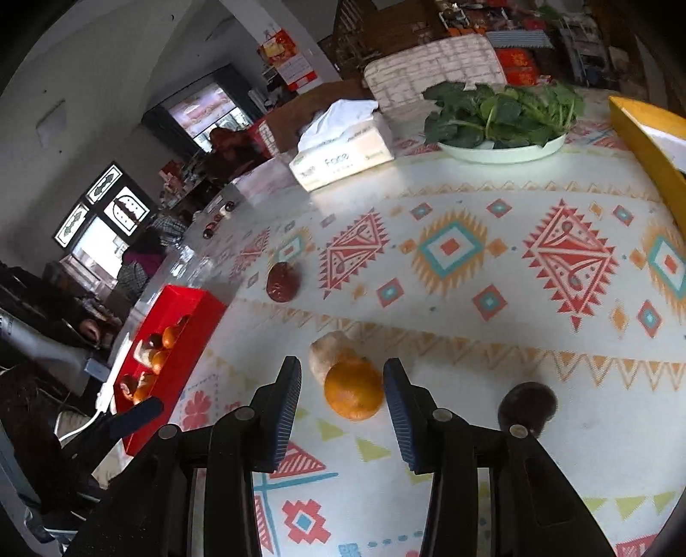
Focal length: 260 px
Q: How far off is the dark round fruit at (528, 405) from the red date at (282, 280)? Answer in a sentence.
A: The red date at (282, 280) and the dark round fruit at (528, 405) are 8.0 inches apart.
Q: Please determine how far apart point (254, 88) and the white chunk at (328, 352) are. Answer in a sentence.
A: The white chunk at (328, 352) lies at a distance from point (254, 88) of about 295.1 inches.
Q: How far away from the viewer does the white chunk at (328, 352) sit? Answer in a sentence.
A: Measured from the camera, the white chunk at (328, 352) is 5.7 inches away.
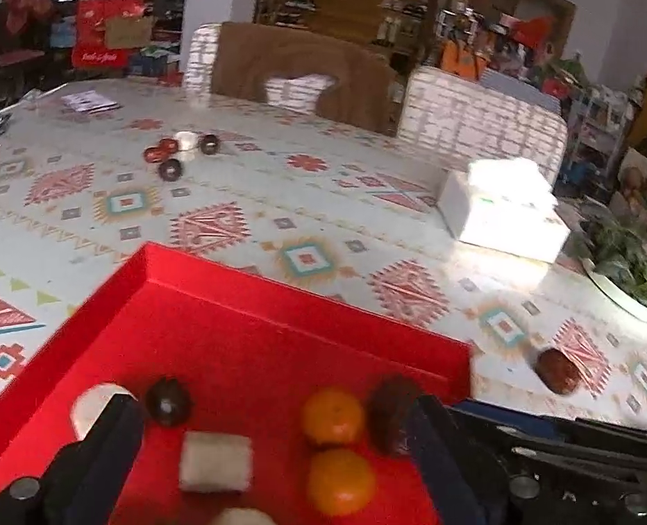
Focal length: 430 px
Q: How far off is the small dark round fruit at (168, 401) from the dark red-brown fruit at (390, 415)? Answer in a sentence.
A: The dark red-brown fruit at (390, 415) and the small dark round fruit at (168, 401) are 4.6 inches apart.
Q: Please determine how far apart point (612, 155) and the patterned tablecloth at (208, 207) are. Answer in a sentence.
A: The patterned tablecloth at (208, 207) lies at a distance from point (612, 155) of about 161.0 inches.
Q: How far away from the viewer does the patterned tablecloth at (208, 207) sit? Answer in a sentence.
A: Measured from the camera, the patterned tablecloth at (208, 207) is 15.6 inches away.
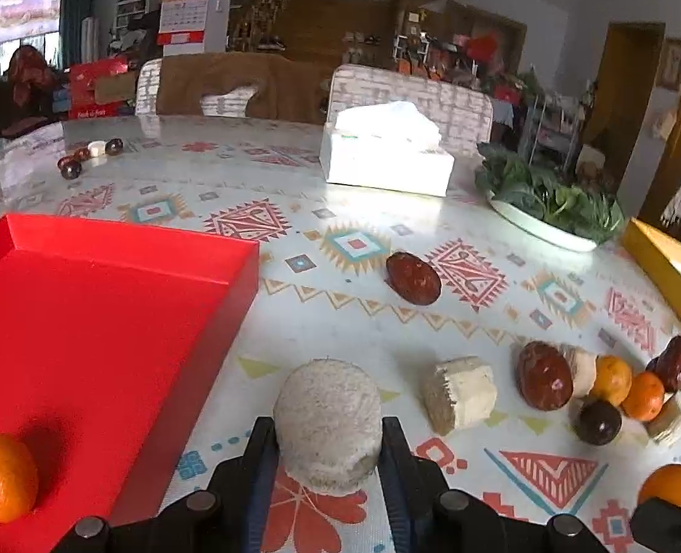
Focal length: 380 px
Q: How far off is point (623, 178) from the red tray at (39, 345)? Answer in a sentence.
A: The red tray at (39, 345) and point (623, 178) are 139.7 inches apart.
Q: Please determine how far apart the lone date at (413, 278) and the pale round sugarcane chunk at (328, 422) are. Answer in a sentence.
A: The pale round sugarcane chunk at (328, 422) lies at a distance from the lone date at (413, 278) of about 6.1 inches.
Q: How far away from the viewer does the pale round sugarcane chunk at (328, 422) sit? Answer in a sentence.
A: Measured from the camera, the pale round sugarcane chunk at (328, 422) is 3.7 inches away.
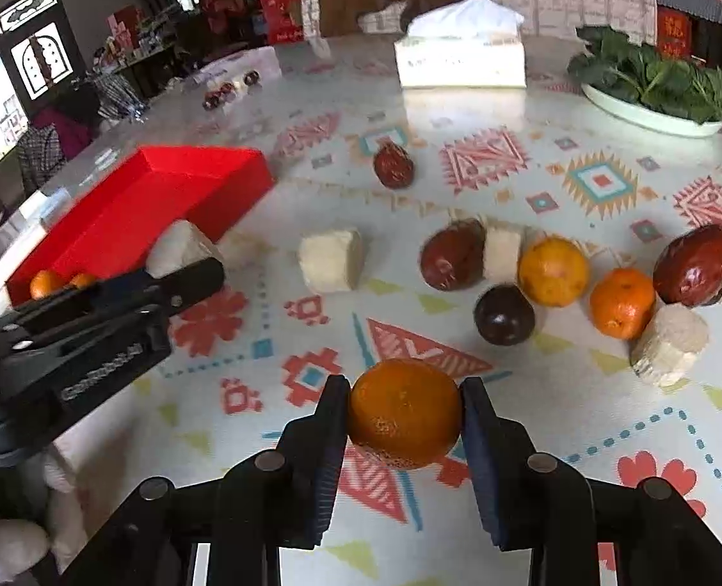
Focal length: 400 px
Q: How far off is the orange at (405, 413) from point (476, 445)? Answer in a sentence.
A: Point (476, 445) and the orange at (405, 413) are 0.8 inches apart.
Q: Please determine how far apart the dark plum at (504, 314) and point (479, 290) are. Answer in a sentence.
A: Point (479, 290) lies at a distance from the dark plum at (504, 314) of about 1.5 inches.
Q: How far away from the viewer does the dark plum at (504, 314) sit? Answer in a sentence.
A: Measured from the camera, the dark plum at (504, 314) is 6.2 inches away.
